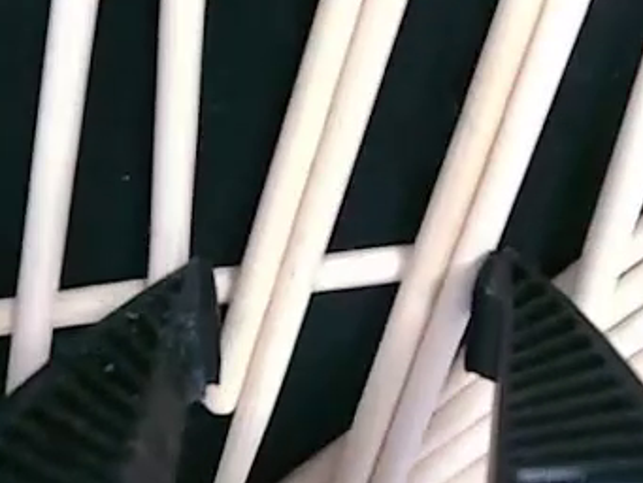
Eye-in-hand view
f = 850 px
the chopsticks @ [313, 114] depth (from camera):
12.3cm
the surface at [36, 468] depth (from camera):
9.2cm
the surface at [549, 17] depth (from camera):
11.8cm
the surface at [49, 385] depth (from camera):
10.2cm
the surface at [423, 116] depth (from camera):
12.7cm
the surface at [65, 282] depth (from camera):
13.5cm
